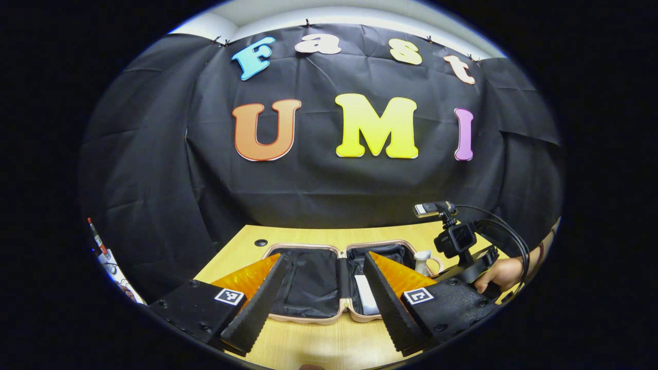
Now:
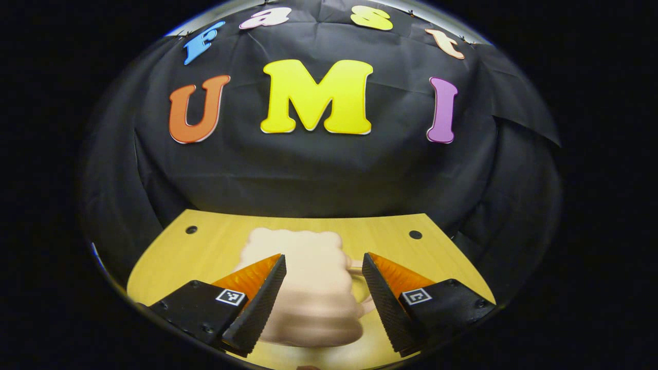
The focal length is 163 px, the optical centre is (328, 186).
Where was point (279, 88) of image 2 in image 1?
[351, 119]
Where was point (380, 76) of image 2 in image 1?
[420, 110]
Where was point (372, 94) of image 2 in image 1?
[417, 126]
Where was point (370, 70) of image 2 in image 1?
[415, 106]
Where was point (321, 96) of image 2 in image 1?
[383, 128]
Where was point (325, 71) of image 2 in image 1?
[384, 107]
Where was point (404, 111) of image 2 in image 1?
[438, 138]
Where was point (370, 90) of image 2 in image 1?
[416, 122]
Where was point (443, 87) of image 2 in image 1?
[463, 116]
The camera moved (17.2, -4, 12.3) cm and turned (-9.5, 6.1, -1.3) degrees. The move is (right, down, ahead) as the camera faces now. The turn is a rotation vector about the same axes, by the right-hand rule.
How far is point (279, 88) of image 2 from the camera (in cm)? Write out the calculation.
In image 1: (351, 119)
Lens distortion: too large to triangulate
Depth ≈ 38.3 cm
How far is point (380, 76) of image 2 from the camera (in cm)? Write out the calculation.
In image 1: (420, 110)
Lens distortion: too large to triangulate
Depth ≈ 38.3 cm
